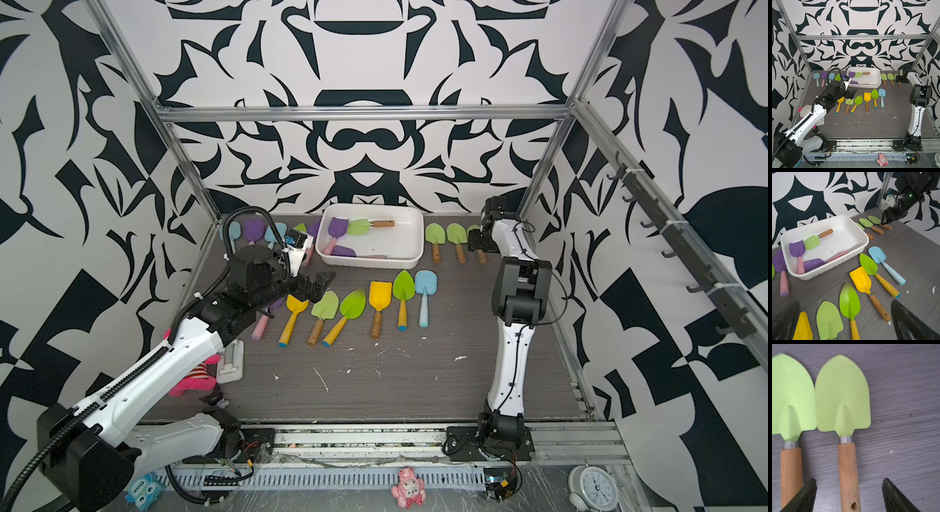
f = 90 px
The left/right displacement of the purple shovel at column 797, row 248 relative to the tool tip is 211 mm to the left.
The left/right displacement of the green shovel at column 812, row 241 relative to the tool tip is 154 mm to the left.
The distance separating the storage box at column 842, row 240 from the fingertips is 428 mm.
